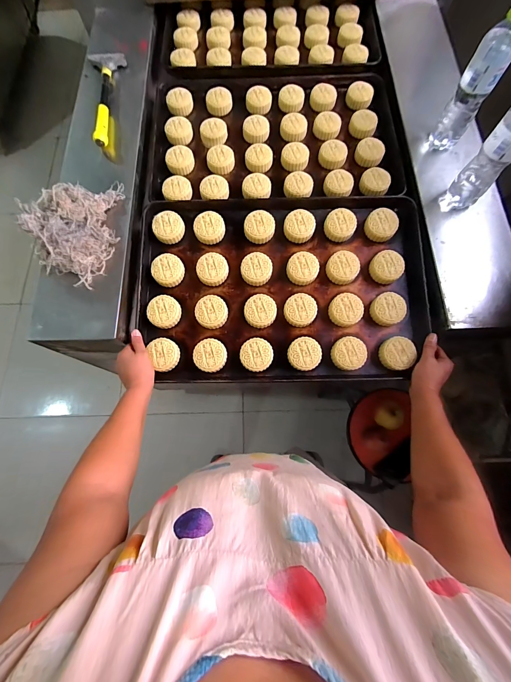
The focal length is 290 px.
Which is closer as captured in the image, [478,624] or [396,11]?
[478,624]

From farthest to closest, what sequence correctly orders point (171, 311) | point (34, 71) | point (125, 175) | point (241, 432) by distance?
point (34, 71), point (241, 432), point (125, 175), point (171, 311)

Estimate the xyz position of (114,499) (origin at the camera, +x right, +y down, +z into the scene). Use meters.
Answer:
(-0.168, 0.188, 0.346)

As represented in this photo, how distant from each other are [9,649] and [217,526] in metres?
0.15

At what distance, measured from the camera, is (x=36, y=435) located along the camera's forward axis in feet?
4.87

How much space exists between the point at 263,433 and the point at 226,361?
840 mm

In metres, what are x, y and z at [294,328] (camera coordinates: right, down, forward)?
(0.081, -0.027, 0.611)

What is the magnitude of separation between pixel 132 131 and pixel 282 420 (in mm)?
1154

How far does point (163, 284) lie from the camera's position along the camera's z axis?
0.61m

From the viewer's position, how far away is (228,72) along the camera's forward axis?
2.609ft

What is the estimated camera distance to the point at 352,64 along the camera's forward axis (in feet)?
2.58

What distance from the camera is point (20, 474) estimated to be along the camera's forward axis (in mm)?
1434

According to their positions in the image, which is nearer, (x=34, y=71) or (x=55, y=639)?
(x=55, y=639)

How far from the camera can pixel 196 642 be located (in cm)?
18.3

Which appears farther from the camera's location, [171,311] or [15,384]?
[15,384]

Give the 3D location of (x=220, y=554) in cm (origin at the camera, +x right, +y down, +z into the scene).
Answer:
(-2.9, 17.8, 24.2)

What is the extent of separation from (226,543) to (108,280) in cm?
53.9

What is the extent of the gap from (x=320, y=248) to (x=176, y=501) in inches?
21.88

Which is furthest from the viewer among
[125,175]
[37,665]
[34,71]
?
[34,71]

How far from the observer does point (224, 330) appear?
0.62m

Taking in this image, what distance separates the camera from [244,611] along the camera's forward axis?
20.6cm

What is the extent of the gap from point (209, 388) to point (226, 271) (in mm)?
901

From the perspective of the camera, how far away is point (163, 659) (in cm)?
17.2
